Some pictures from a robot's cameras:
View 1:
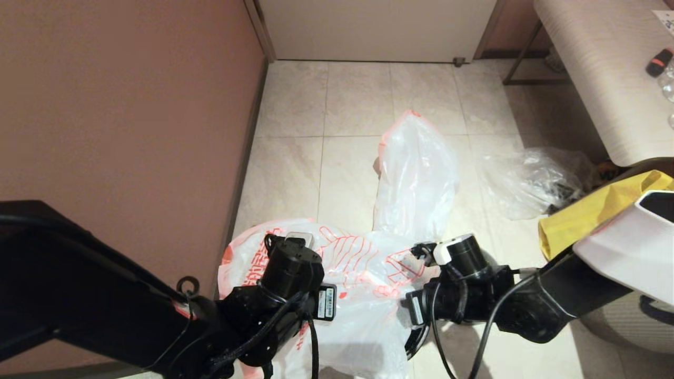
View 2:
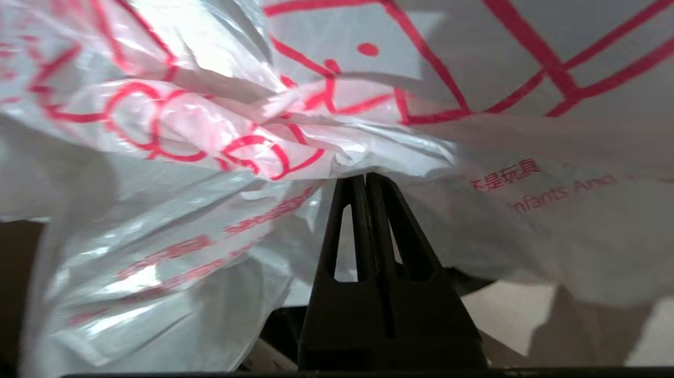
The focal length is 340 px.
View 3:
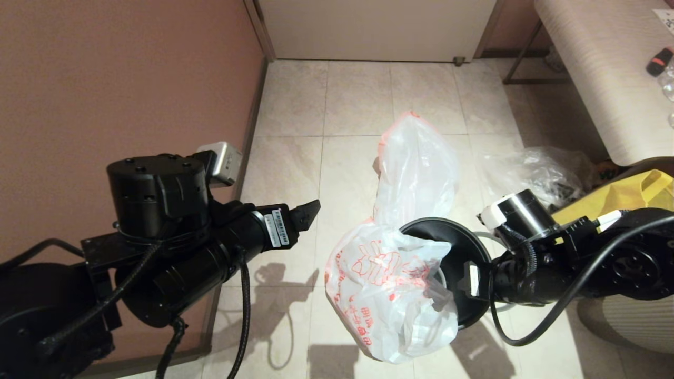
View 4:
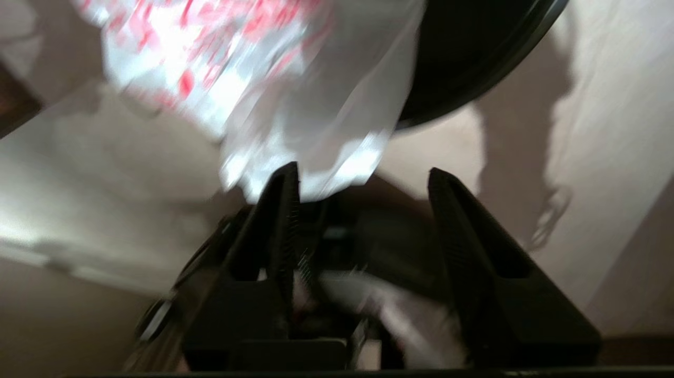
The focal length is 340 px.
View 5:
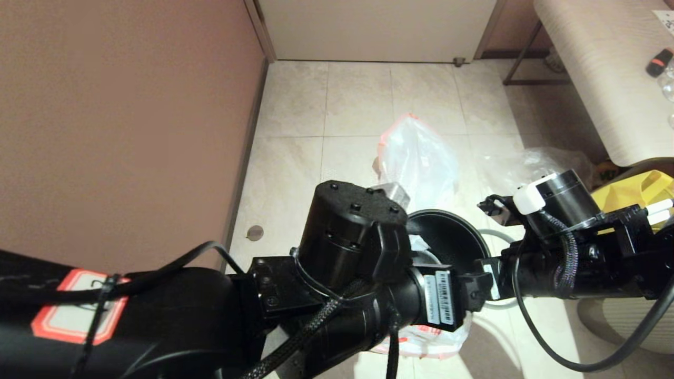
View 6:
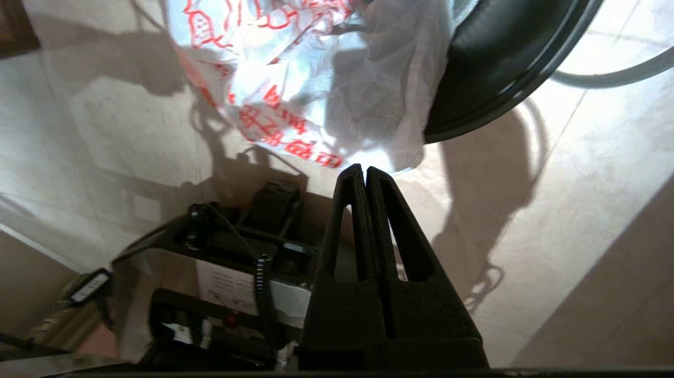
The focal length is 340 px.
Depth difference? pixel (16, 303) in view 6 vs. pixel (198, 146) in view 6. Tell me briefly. I'd say 8.6 inches.
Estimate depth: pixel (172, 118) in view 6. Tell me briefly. Looks like 25.6 inches.
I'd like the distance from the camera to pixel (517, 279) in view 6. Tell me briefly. The camera is 27.1 inches from pixel (517, 279) in view 6.
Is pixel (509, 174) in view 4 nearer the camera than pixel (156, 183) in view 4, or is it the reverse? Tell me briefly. The nearer one is pixel (509, 174) in view 4.
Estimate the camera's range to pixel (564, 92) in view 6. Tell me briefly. It's 18.8 inches away.
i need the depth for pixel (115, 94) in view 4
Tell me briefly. About 23.4 inches from the camera.
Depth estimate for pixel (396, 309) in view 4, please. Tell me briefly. Approximately 18.9 inches.
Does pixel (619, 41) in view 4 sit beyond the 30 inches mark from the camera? No.
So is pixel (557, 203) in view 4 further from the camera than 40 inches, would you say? No.
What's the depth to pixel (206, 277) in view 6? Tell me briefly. The depth is 18.9 inches.
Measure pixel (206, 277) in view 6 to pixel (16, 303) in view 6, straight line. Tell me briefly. Roughly 31.7 inches in a straight line.
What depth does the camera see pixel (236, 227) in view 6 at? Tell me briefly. The camera is 21.5 inches from pixel (236, 227) in view 6.
